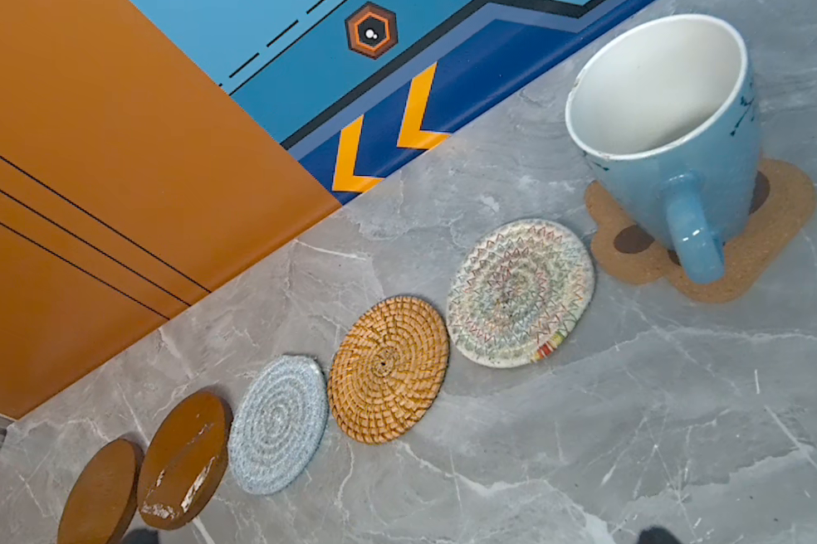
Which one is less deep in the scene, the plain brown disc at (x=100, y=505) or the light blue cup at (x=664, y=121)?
The light blue cup
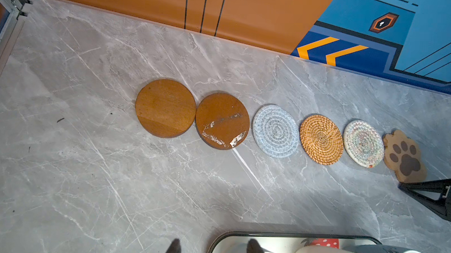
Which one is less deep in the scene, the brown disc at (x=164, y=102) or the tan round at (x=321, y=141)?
The brown disc
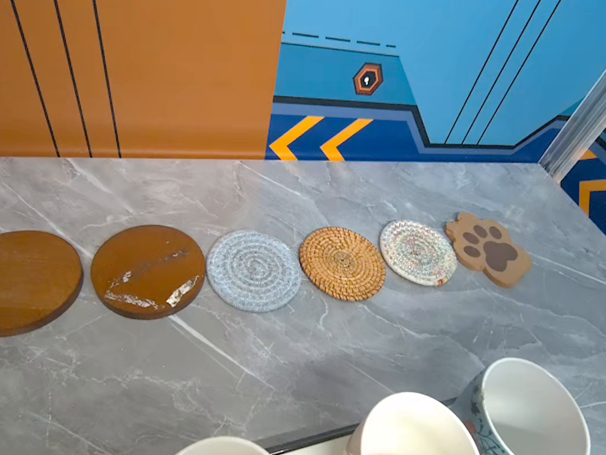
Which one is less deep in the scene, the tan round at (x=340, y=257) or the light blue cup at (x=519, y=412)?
The light blue cup
